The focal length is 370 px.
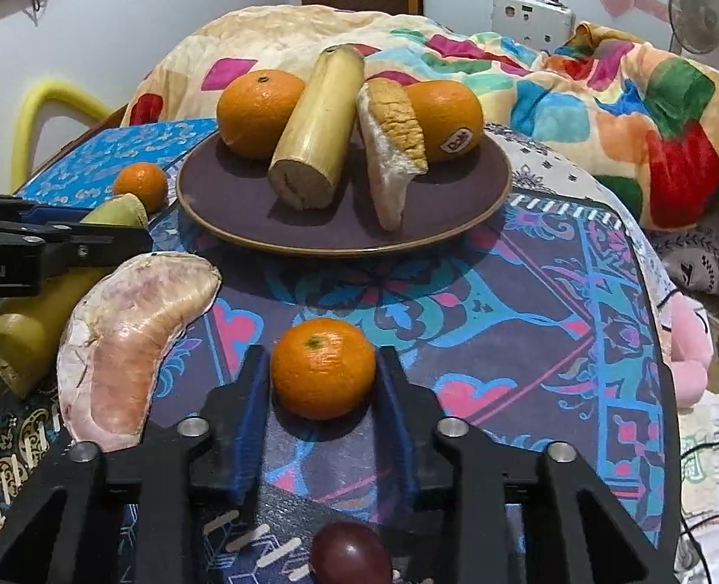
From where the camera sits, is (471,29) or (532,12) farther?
(471,29)

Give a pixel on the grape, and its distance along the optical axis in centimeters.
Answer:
(351,563), 7.5 centimeters

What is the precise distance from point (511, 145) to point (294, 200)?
0.16 meters

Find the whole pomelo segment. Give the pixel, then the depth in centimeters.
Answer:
[131,339], 12.1 centimeters

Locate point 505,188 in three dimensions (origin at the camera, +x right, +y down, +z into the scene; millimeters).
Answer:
(75, -51, 173)

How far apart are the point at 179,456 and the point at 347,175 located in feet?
0.59

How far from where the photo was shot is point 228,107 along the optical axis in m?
0.20

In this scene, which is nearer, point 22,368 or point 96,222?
point 22,368

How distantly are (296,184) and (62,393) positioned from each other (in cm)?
13.7

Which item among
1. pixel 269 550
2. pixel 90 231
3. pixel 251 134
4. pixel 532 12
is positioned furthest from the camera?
pixel 532 12

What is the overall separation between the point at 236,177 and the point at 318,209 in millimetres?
67

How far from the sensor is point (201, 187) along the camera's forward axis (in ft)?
0.63

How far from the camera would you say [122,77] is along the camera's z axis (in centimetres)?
110.0

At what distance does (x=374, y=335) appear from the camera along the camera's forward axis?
0.469ft

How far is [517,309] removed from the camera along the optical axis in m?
0.15

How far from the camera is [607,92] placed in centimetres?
53.3

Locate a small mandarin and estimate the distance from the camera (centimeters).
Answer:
(323, 369), 10.5 centimeters

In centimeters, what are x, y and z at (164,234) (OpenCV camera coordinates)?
(-10.9, -3.2, 18.7)

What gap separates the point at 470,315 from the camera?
0.488 ft

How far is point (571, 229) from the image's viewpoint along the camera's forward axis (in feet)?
0.60
